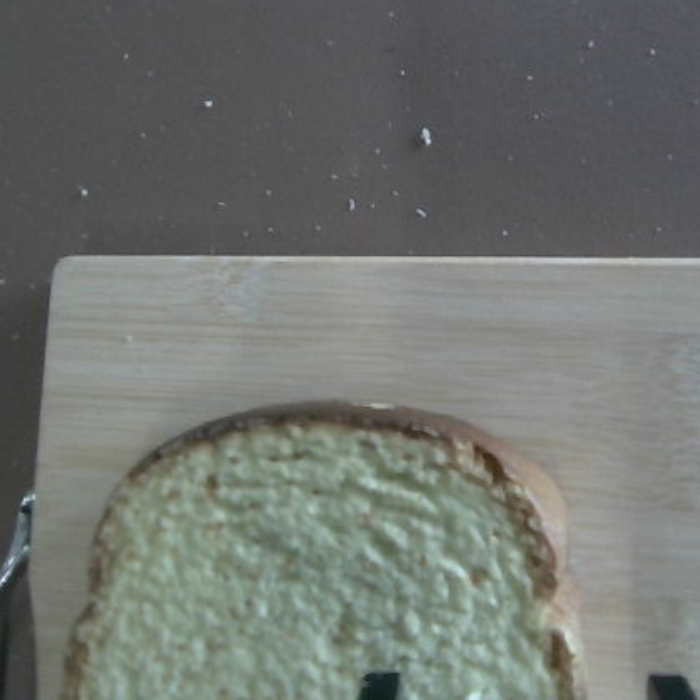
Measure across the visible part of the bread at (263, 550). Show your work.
True size ≈ 10.3 cm
Endpoints: (91, 550), (567, 550)
Size in pixels = 567 − 91 = 476 px
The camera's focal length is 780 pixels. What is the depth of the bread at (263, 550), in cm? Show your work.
Depth = focal length × true size ÷ size in pixels = 780 × 10.3 ÷ 476 = 16.9 cm
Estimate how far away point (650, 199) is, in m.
0.194
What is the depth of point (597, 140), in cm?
19.8
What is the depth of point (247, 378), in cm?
19.0
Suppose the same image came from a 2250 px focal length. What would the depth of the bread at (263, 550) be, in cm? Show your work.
Depth = focal length × true size ÷ size in pixels = 2250 × 10.3 ÷ 476 = 48.7 cm
